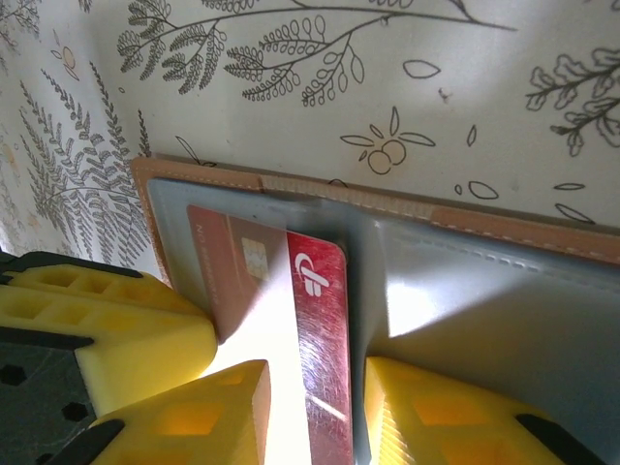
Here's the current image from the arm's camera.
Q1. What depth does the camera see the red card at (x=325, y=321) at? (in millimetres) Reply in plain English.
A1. The estimated depth of the red card at (x=325, y=321) from the camera is 91 mm.

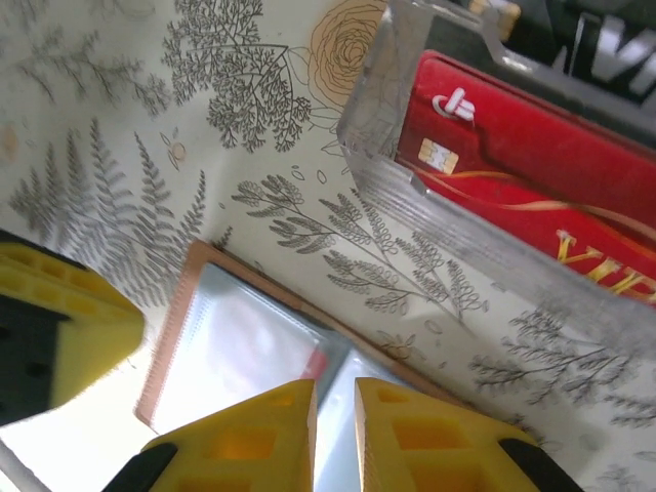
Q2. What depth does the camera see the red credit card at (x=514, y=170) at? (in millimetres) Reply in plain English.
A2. The estimated depth of the red credit card at (x=514, y=170) from the camera is 98 mm.

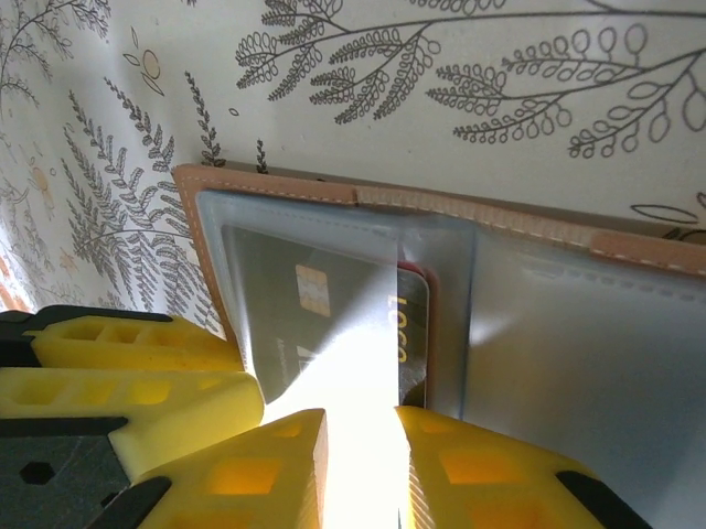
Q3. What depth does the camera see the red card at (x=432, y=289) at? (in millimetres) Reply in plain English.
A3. The estimated depth of the red card at (x=432, y=289) from the camera is 86 mm.

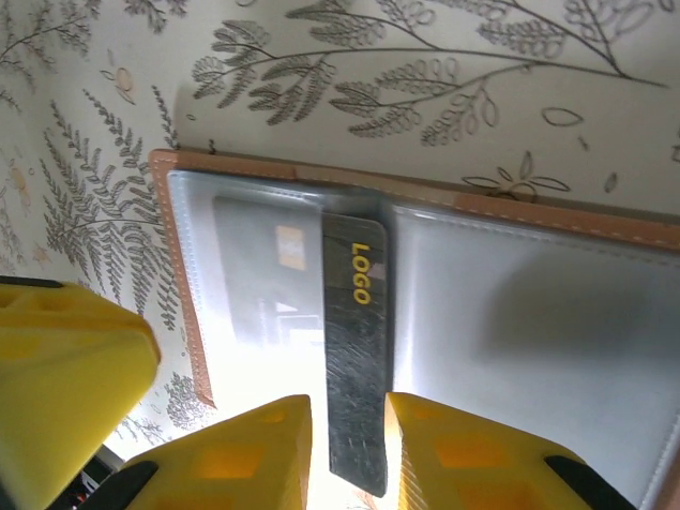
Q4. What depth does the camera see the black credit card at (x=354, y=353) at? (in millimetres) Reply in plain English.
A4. The estimated depth of the black credit card at (x=354, y=353) from the camera is 110 mm.

